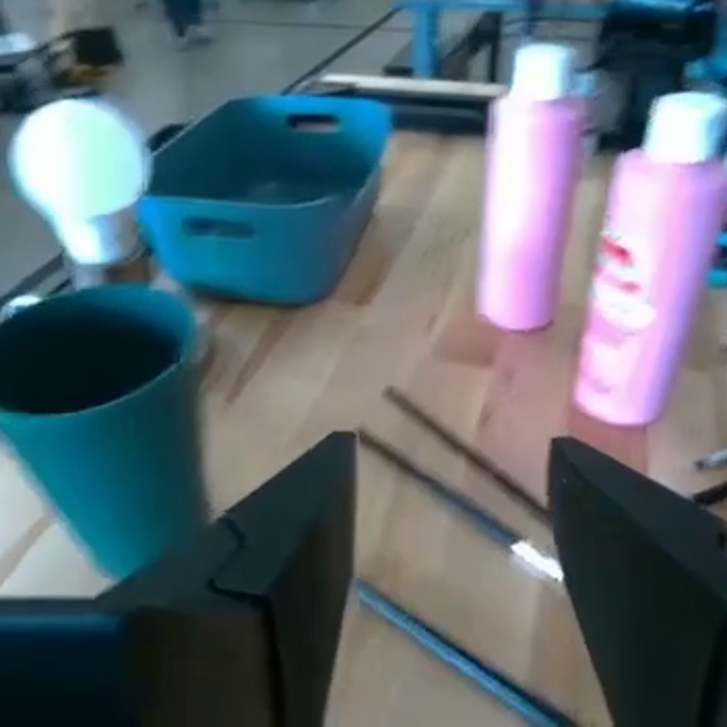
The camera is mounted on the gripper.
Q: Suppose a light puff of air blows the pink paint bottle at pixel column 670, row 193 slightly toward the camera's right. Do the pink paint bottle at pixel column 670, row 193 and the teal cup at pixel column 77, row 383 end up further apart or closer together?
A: further apart
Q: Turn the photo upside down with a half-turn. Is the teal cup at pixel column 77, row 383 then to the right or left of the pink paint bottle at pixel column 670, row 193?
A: right
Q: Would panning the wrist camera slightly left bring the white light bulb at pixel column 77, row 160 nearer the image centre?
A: yes
